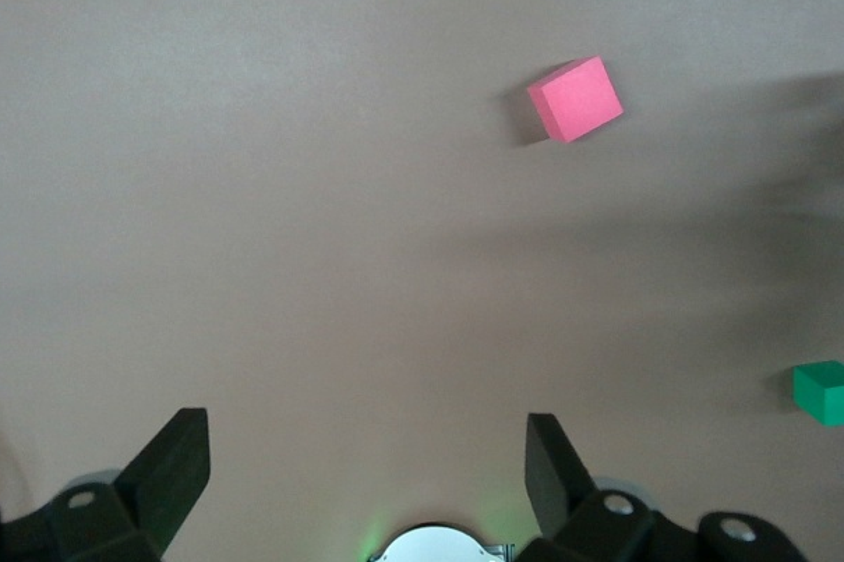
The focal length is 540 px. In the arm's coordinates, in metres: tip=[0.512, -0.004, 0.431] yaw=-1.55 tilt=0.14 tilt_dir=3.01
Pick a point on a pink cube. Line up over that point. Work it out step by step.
Pink cube: pixel (575, 99)
Going straight down, the gripper lands at: (400, 206)
Gap right in the picture ~ 0.165 m
Gap up in the picture ~ 0.109 m
Picture right, in the arm's axes = (cos(yaw), sin(yaw)) = (cos(-1.55), sin(-1.55)) = (0.021, -1.000)
Picture up, in the arm's axes = (-sin(yaw), cos(yaw)) = (1.000, 0.021)
Move = gap right * picture right + gap up * picture up = 0.165 * (0.021, -1.000) + 0.109 * (1.000, 0.021) = (0.112, -0.163) m
Target = tip + move = (0.512, -0.004) + (0.112, -0.163) = (0.624, -0.167) m
Distance to move = sqrt(0.112**2 + (-0.163)**2) = 0.198 m
Lined up already (within 0.02 m)? 0.198 >= 0.02, so no
